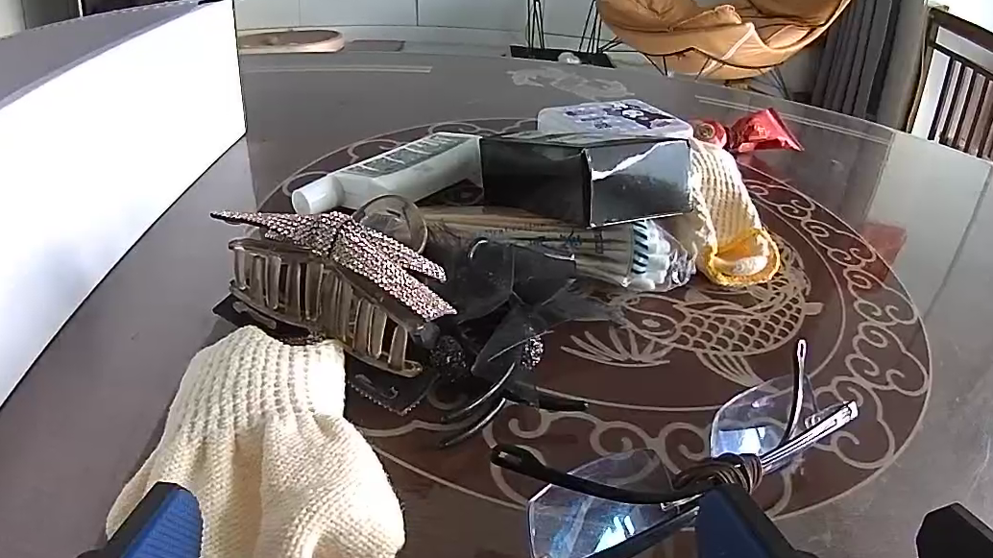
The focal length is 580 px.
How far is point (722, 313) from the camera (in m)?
0.244
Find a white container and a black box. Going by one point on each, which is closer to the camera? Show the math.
White container: at (435, 162), depth ~ 30.1 cm
Black box: at (584, 180), depth ~ 23.0 cm
Compare the depths: 23.0 < 30.1
Closer to the camera: black box
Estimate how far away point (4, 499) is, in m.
0.148
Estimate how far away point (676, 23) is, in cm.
165.1
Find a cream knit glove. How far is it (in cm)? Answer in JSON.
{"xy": [302, 509], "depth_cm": 11.4}
